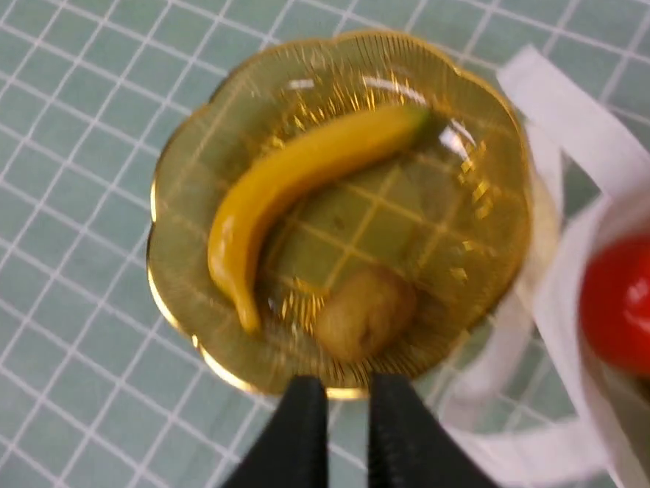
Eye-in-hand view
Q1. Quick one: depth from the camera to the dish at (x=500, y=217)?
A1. About 0.389 meters

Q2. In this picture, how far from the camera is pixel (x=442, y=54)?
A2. About 0.409 meters

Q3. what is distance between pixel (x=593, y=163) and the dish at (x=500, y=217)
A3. About 0.072 meters

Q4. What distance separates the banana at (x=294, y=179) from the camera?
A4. About 0.410 meters

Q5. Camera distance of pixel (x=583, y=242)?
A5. About 0.307 meters

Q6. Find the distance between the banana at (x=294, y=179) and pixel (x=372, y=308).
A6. About 0.096 meters

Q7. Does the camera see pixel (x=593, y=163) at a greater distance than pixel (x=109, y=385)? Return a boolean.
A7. False

